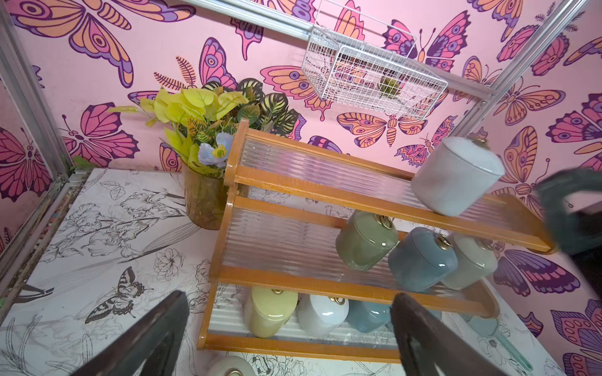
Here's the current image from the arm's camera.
- If x increases rightward in the image, is the image x of the bottom tier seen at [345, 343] minus the image x of the white canister seen at [462, 167] negative or positive?
- negative
- If I tell someone to run a cable straight from the camera to one object, which needs more cable, the white canister seen at [462, 167] or the bottom tier?
- the bottom tier
- Would the white canister seen at [462, 167] need a longer hook than the bottom tier to pull it in to the camera?
- no
- Turning the camera which way, left or right, would fail to move the white canister seen at [462, 167] toward the centre of the frame?
- left
- Which sideways error, left or right from the camera's view, does the gripper have when the green canister seen at [367, 239] is the reference?
- left
- Moving the yellow-green canister seen at [270, 304] only sideways to close the gap with the green canister seen at [367, 239], does it go right or left?
- right
